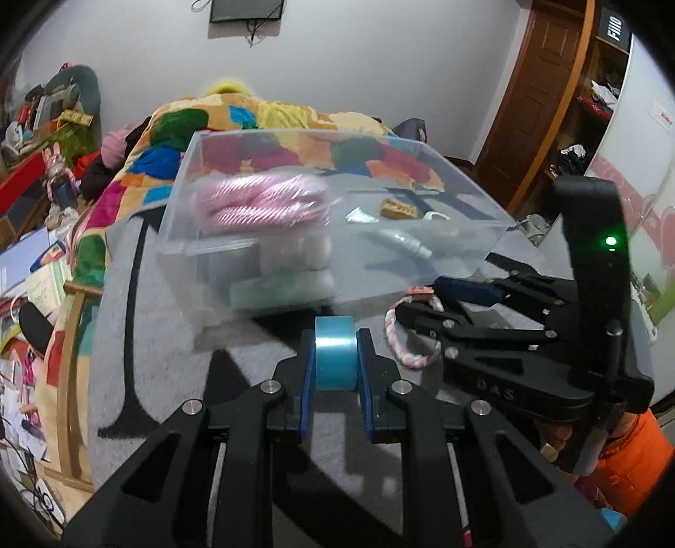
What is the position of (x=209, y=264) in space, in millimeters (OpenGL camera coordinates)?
(-61, 4, -113)

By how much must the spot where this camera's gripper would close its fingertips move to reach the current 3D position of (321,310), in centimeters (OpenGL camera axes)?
(-1.1, 0.8, -5.0)

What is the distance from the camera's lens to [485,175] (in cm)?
205.8

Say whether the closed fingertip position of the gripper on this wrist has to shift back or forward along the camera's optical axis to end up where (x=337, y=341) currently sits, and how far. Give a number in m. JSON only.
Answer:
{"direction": "back", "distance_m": 0.020}

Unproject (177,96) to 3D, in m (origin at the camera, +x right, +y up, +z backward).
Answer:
(-0.964, 1.061, -1.063)

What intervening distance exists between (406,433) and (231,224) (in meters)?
0.11

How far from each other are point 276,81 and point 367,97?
2.102 ft

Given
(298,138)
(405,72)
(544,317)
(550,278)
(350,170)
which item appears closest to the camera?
(544,317)

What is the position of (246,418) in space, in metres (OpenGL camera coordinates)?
(-0.026, -0.042, -0.063)

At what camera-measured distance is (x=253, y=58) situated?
1.07 m

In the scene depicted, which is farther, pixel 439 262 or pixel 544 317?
pixel 439 262

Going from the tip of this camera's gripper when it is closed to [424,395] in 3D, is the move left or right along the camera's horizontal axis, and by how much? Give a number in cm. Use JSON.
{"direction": "right", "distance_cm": 2.8}

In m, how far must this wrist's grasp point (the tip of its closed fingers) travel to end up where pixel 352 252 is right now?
0.05

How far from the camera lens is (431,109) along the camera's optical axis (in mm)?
1679

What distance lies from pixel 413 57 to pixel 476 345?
6.516ft

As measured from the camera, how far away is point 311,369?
92mm

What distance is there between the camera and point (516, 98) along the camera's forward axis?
1.44m

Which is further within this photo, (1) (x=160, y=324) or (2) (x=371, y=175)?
(2) (x=371, y=175)

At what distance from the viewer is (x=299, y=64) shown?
3.922ft

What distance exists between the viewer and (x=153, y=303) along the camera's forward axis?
15.3 cm

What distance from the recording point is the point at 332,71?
128.7cm

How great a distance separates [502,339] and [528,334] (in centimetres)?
1.6

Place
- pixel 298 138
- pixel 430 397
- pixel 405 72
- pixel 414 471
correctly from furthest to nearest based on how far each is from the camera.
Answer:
pixel 405 72 → pixel 298 138 → pixel 430 397 → pixel 414 471

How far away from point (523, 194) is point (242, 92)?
5.756ft

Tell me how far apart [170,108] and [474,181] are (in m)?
2.38

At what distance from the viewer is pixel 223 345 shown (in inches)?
5.84

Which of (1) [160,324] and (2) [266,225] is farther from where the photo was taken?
(1) [160,324]
